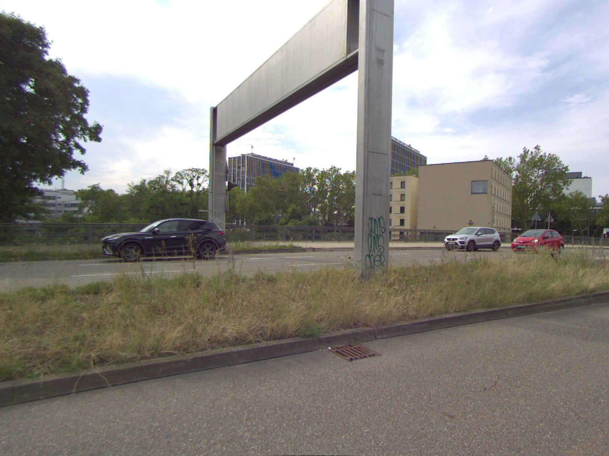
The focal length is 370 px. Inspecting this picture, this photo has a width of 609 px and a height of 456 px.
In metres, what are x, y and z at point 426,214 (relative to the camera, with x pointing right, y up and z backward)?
(23.16, 2.36, -69.94)

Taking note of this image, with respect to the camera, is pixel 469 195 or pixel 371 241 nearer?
pixel 371 241

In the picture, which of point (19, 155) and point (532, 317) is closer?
point (532, 317)

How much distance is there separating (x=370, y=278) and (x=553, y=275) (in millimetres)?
4587

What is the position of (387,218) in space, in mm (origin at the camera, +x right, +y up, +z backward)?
(1902, 217, -8533)

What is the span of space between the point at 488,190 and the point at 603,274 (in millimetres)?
60368

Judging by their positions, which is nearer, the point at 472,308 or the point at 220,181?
the point at 472,308

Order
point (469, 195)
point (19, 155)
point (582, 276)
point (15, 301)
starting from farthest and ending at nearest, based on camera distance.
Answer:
point (469, 195) → point (19, 155) → point (582, 276) → point (15, 301)

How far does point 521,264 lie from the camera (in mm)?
10365

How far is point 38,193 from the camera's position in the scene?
23.2 meters

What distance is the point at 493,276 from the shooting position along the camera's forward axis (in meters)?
8.97

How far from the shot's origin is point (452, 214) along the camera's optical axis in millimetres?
67223

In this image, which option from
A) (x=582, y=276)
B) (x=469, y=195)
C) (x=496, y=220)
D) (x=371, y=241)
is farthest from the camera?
(x=496, y=220)

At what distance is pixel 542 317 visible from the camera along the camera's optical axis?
6642 mm

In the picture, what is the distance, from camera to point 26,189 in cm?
2152

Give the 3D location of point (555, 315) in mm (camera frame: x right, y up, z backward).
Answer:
(4619, -1554, -6726)

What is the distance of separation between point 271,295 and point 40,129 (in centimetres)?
1937

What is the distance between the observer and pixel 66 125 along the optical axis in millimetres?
21359

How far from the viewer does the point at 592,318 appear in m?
6.69

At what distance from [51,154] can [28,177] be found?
4.29 m

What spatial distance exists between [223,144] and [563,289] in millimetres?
15826

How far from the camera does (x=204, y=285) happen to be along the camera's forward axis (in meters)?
6.26

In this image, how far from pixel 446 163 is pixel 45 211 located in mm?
61565
